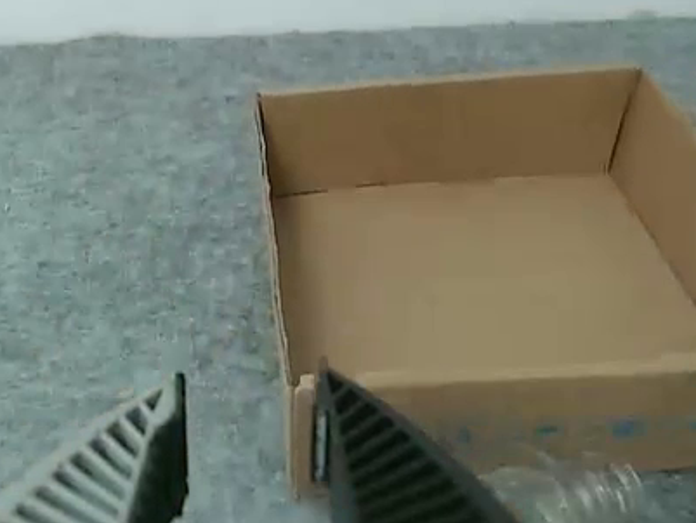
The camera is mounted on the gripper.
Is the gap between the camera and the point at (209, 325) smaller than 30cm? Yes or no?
no
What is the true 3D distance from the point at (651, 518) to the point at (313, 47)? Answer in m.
0.377m
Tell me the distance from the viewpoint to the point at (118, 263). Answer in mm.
389mm
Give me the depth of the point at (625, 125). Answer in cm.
42.5cm
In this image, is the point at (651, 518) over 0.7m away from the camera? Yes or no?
no
